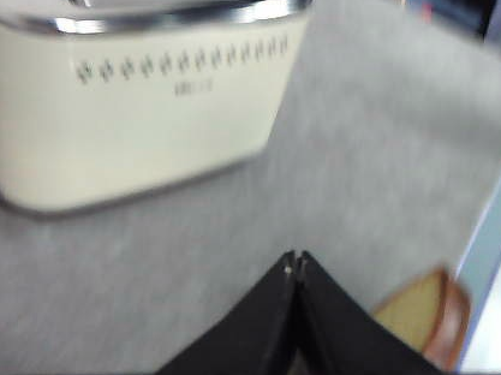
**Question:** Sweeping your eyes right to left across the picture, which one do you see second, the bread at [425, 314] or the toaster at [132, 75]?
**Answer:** The toaster.

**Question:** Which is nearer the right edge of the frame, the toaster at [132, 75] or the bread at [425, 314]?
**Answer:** The bread.

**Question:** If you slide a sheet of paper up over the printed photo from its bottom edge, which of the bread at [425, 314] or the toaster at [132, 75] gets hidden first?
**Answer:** The bread.

